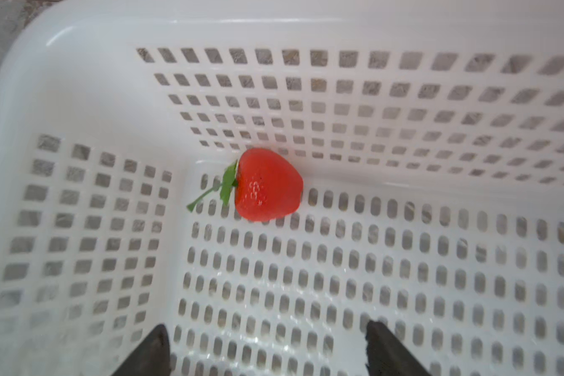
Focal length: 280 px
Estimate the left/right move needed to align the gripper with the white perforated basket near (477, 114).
right: 8.3 centimeters
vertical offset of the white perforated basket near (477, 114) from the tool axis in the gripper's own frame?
up: 5.9 centimeters
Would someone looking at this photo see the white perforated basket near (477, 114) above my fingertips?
yes
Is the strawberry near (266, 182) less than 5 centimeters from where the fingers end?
no
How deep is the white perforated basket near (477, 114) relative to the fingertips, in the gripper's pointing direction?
about 5.2 centimeters
